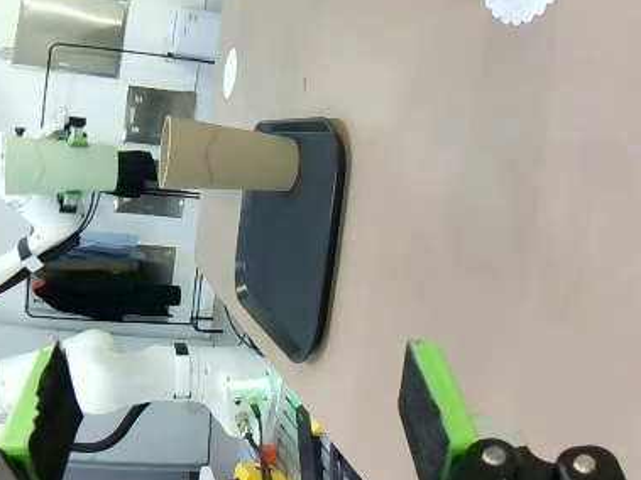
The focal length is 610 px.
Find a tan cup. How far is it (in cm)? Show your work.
Location: (205, 156)
Opposite edges: (161, 152), (298, 155)
Span in the image = sqrt((298 - 161)^2 + (155 - 152)^2) = 137 px
Actual span ≈ 16.1 cm
Distance from the camera = focal length * actual span / span in the image = 610 * 16.1 / 137 = 71.7 cm
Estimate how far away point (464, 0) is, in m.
0.411
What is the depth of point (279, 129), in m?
0.785
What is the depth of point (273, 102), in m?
0.858
